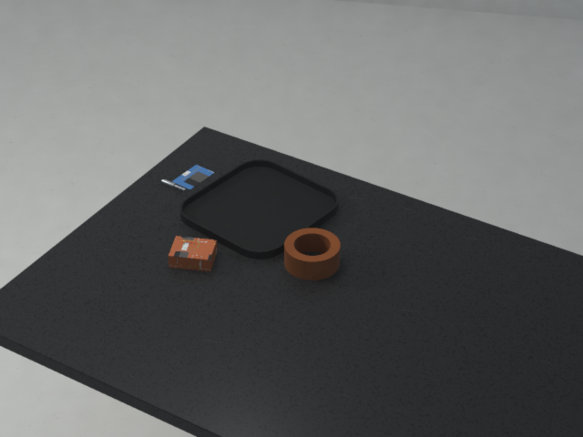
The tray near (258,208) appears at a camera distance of 2.9 m.
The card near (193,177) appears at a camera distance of 3.0 m.
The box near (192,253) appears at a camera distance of 2.7 m.
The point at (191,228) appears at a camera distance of 2.9 m.
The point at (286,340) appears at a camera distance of 2.6 m.
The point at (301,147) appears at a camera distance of 4.8 m.
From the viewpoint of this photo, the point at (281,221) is 2.9 m away.
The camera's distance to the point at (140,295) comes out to 2.7 m.
